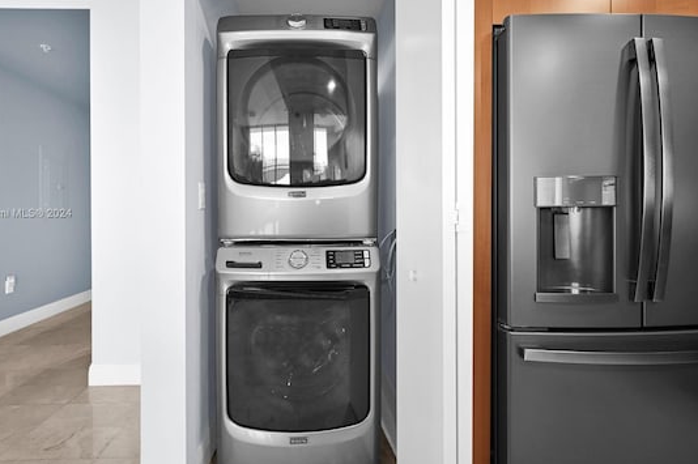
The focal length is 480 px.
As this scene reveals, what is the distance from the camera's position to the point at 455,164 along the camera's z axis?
122cm

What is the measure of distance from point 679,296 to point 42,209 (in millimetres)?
5117

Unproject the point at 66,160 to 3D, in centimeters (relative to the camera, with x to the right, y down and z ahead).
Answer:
(-275, -70, 453)

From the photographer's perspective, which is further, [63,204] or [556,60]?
[63,204]

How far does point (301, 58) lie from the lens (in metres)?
2.04

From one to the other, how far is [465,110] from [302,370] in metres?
1.30

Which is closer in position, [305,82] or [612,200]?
[612,200]

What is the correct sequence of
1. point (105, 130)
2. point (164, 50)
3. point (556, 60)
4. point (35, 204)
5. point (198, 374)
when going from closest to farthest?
point (556, 60) < point (164, 50) < point (198, 374) < point (105, 130) < point (35, 204)

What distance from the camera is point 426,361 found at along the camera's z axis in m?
1.43

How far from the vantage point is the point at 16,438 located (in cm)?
235

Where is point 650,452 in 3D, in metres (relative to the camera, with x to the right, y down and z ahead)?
(0.85, 0.62, 1.43)

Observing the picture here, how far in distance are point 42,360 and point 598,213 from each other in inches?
151

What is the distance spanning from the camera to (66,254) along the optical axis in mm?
5241

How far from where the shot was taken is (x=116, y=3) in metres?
3.03

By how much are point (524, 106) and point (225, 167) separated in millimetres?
1215

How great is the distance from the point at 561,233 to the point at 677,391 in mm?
551

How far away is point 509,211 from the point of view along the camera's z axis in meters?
1.38

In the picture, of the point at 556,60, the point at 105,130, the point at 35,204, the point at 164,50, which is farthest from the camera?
the point at 35,204

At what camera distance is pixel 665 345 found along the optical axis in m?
1.42

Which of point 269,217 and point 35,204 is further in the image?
point 35,204

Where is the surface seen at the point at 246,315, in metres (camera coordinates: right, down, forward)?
(-0.42, 0.34, 1.98)

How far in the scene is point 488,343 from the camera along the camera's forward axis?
1.48m

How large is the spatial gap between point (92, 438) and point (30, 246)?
9.64 feet
